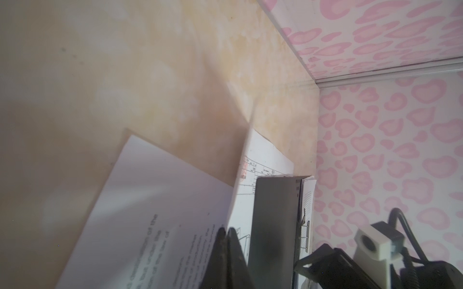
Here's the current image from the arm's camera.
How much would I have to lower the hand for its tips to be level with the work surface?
2.8 centimeters.
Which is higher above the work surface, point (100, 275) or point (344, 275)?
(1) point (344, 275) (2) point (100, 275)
1
